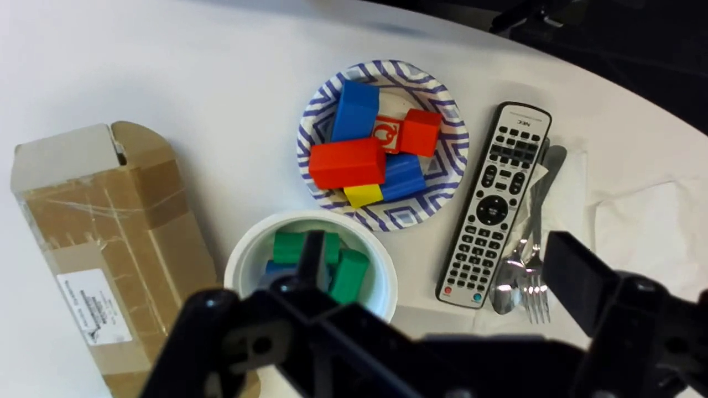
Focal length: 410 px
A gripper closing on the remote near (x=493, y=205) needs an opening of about 0.051 meters.
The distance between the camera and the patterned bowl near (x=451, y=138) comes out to 0.364 meters.
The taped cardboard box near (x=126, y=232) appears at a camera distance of 0.336 meters.
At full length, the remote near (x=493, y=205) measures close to 0.204 meters.
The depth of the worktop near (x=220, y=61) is 0.364 meters.
